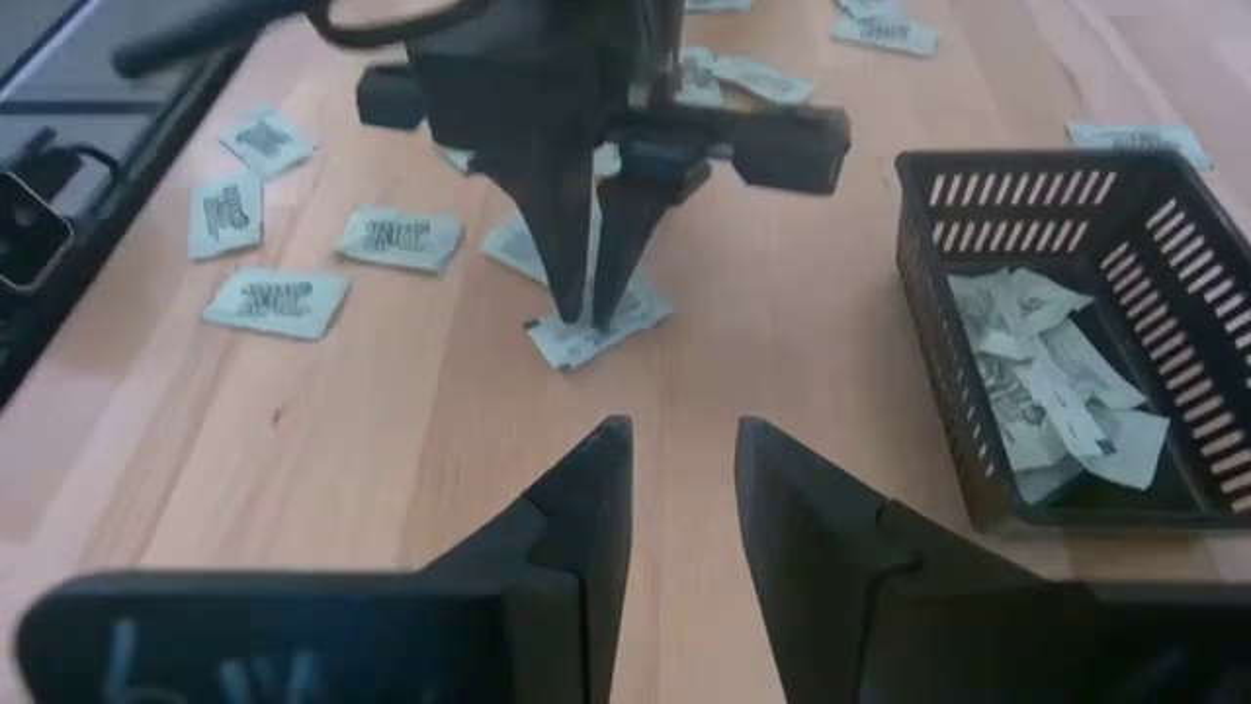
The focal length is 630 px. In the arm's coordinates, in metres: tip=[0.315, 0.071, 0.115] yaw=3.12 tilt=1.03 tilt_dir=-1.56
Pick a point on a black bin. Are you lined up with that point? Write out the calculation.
Black bin: at (1068, 345)
Where the gripper would land if lowered straight down: (676, 645)
Offset right in the picture ~ 0.161 m
Offset up in the picture ~ 0.105 m
Picture right, in the arm's axes = (cos(yaw), sin(yaw)) = (cos(3.12), sin(3.12)) = (-1.000, 0.022)
Picture up, in the arm's axes = (-sin(yaw), cos(yaw)) = (-0.022, -1.000)
Move = offset right * picture right + offset up * picture up = 0.161 * (-1.000, 0.022) + 0.105 * (-0.022, -1.000) = (-0.163, -0.101) m
Target = tip + move = (0.315, 0.071) + (-0.163, -0.101) = (0.152, -0.030) m
Distance to move = sqrt((-0.163)**2 + (-0.101)**2) = 0.192 m
Lined up (within 0.02 m)? 0.192 >= 0.02, so no
